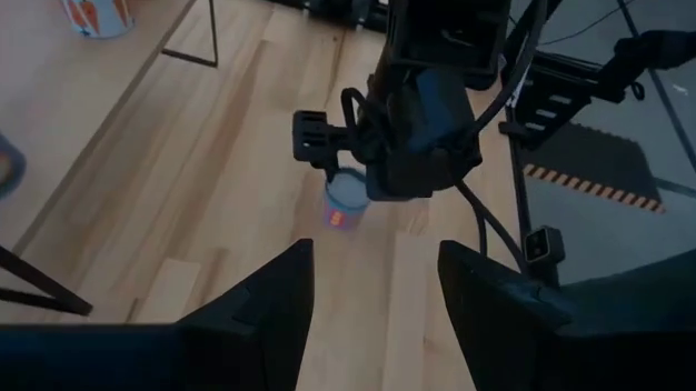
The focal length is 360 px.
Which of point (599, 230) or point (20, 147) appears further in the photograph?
point (599, 230)

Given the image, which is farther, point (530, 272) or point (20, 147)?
point (530, 272)

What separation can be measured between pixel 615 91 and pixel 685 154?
7.053ft

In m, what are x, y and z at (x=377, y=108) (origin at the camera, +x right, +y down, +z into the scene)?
(0.026, -0.077, 0.316)

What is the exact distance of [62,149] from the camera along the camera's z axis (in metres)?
0.304

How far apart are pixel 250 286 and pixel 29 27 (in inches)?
18.02

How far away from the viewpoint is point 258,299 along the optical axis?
67mm

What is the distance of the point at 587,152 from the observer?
2026 mm

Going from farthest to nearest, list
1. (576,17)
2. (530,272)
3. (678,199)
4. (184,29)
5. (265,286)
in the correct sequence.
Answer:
(576,17) > (678,199) > (184,29) > (530,272) > (265,286)

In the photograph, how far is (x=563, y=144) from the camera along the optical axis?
2.010 metres

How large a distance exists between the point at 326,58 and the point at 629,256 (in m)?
1.906

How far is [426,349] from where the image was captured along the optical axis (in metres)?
0.435

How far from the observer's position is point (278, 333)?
68 millimetres

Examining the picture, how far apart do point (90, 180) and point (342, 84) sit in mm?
405

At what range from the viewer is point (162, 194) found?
45.9 cm

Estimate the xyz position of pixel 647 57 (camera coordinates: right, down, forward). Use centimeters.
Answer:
(59.1, -27.3, 70.2)

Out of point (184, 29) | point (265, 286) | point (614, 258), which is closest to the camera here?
point (265, 286)

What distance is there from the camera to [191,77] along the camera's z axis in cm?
56.9

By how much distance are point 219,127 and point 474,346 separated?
0.516 m

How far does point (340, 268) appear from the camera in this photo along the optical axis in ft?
1.515

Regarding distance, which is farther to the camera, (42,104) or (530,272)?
(530,272)

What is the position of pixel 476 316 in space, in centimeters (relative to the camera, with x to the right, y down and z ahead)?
(2.9, 2.8, 8.2)

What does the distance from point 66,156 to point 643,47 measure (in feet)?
3.085
